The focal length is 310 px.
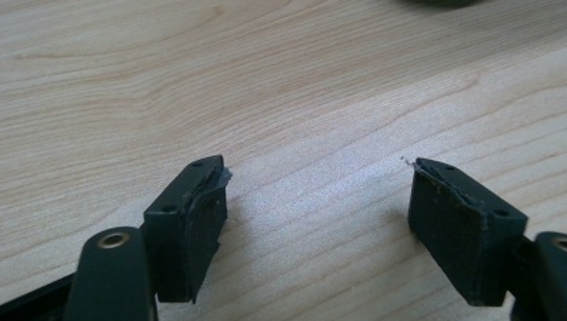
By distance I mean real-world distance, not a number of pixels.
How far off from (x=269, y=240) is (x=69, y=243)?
0.221 ft

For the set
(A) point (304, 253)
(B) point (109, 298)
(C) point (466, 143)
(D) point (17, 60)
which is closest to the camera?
(B) point (109, 298)

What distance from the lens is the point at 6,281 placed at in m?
0.099

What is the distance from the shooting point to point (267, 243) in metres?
0.104

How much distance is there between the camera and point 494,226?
0.198 ft

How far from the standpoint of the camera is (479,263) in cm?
6.3

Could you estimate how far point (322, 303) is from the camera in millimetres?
94

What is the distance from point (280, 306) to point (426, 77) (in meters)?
0.115

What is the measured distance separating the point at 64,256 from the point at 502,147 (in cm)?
16.4

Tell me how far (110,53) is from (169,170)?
0.075 metres

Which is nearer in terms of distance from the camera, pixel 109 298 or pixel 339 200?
pixel 109 298

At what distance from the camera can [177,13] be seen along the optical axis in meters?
0.165

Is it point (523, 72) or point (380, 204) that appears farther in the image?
point (523, 72)

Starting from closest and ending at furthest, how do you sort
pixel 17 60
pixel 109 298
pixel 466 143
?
pixel 109 298 → pixel 466 143 → pixel 17 60

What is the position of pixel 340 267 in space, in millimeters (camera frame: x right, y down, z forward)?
(18, 35, 100)

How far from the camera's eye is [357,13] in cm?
16.3

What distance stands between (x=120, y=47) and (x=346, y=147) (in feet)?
0.391

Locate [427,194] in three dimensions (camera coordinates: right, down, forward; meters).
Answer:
(0.038, 0.009, 0.080)

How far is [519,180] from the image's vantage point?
4.49 inches

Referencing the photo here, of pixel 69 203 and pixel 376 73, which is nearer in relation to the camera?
pixel 69 203

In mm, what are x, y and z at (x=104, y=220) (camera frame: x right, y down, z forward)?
(-62, 21, 109)

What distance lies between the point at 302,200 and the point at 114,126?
3.27 inches

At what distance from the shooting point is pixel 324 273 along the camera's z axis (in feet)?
0.324
